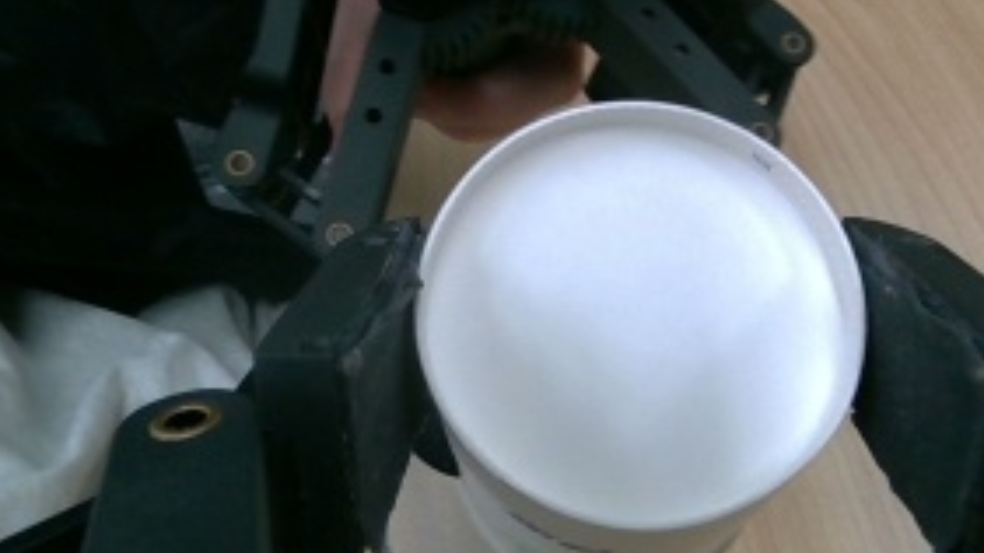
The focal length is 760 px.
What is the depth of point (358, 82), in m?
0.146
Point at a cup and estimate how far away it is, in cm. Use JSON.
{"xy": [639, 306], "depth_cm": 8.8}
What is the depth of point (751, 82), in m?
0.169
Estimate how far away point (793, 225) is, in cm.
9.1
